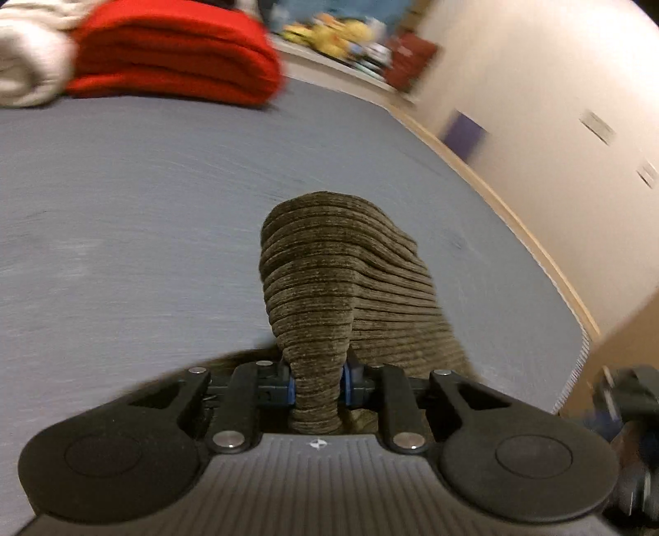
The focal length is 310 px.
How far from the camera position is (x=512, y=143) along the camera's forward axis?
1.262 m

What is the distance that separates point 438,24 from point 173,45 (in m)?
1.549

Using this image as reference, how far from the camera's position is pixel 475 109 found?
1398 mm

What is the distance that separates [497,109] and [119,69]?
5.550 feet

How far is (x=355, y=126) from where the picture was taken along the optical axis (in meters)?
1.006

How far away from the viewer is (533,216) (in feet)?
4.040

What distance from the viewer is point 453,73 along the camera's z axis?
138.0 centimetres

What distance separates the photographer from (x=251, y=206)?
468 mm

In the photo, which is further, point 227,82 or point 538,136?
point 538,136

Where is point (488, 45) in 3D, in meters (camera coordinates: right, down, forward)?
(0.973, -1.342, 1.211)

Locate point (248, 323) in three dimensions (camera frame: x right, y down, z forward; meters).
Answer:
(-0.080, 0.052, 0.330)

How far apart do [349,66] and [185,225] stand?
1433 mm

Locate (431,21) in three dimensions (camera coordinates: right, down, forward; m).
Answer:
(0.647, -1.491, 1.253)

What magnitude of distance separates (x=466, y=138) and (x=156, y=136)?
143.1 cm

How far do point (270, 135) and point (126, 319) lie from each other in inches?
22.23

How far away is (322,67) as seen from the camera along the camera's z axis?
1.190 meters

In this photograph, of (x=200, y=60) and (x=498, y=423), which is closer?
(x=498, y=423)

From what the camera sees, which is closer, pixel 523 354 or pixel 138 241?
pixel 138 241

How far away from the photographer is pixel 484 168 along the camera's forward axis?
1423 mm

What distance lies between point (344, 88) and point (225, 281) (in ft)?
4.469

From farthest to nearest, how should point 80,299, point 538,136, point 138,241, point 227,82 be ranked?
point 538,136, point 227,82, point 138,241, point 80,299

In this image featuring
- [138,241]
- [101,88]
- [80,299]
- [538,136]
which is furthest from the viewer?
[538,136]

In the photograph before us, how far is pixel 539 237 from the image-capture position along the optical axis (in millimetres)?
1214
